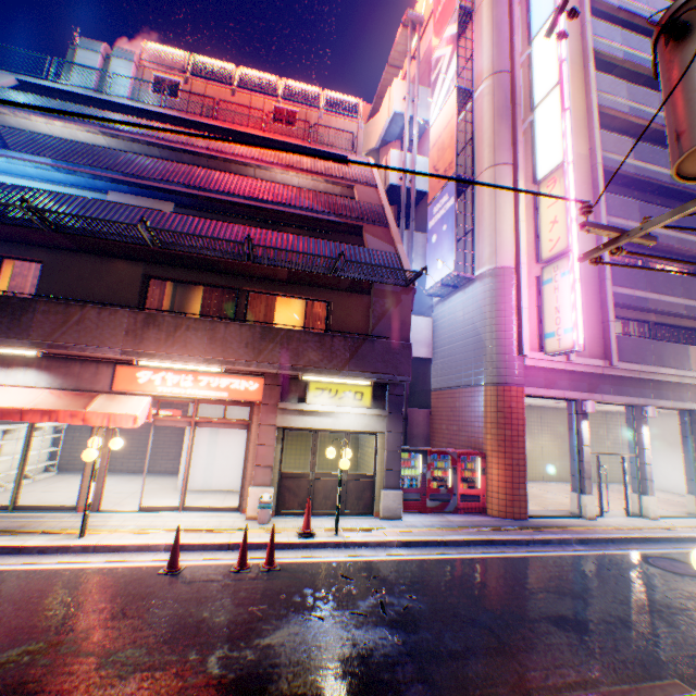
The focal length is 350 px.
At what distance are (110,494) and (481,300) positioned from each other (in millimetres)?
14878

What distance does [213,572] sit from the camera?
6.99 metres

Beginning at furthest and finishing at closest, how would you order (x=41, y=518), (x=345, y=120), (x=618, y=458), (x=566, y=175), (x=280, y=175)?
1. (x=618, y=458)
2. (x=345, y=120)
3. (x=280, y=175)
4. (x=566, y=175)
5. (x=41, y=518)

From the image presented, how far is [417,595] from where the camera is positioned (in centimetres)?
663

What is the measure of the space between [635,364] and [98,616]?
58.3 feet

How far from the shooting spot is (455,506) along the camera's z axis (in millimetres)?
11891

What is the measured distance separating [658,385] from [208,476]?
59.5ft

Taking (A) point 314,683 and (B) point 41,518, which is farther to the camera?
(B) point 41,518

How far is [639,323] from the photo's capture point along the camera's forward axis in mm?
16453

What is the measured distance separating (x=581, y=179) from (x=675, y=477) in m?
17.5

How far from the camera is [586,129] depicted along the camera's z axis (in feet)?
51.3

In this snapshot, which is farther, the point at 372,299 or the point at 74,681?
the point at 372,299

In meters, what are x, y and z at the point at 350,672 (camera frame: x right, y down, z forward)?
(0.04, 4.22, 4.53)

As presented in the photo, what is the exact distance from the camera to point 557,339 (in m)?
12.1

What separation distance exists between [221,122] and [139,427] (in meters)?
15.8

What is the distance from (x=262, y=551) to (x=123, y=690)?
166 inches

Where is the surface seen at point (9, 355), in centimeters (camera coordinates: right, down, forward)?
(-903, 19, 928)

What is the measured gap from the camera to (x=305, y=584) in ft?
22.2

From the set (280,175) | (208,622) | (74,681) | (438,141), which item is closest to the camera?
(74,681)

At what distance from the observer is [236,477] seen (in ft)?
42.9

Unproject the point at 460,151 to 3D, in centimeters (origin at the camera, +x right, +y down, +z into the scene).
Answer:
(539, -940, 1667)

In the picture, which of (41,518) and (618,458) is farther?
(618,458)

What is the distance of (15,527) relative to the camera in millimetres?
8047
